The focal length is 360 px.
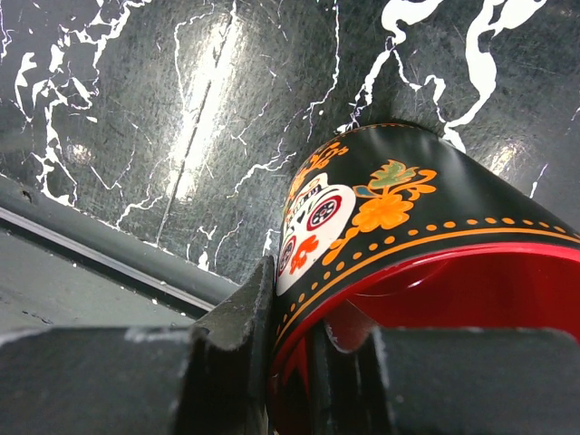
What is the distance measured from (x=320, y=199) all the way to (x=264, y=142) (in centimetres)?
8.5

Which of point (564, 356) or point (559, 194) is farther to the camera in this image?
point (559, 194)

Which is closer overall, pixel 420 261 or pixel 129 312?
pixel 420 261

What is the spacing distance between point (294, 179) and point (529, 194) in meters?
0.124

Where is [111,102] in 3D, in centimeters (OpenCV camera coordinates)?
(-10.4, -6.8, 20.1)

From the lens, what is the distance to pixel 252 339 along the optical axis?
0.069 meters

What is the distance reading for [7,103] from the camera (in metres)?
0.211

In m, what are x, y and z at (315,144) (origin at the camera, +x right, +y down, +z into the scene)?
(0.012, -0.042, 0.193)

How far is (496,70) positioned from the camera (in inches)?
6.55

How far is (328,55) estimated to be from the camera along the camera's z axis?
17.5 cm

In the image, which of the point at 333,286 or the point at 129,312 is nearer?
the point at 333,286

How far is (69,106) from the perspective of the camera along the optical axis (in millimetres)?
206

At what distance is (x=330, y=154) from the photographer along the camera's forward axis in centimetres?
16.5

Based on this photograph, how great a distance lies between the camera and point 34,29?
0.192 meters

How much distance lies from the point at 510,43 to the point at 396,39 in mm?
52

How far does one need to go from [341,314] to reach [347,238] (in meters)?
0.019

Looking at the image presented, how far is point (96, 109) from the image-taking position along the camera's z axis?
0.204m
